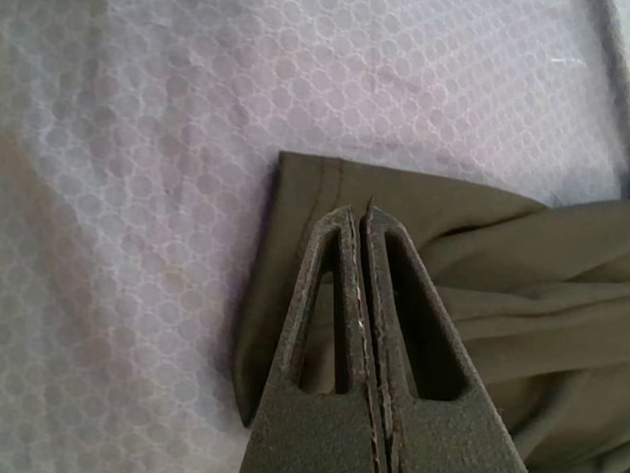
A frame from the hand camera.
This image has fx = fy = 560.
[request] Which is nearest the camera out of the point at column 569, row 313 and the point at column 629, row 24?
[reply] the point at column 569, row 313
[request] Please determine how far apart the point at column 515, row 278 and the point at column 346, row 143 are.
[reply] 0.09 meters
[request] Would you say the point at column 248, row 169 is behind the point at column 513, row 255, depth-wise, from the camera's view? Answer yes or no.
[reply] no
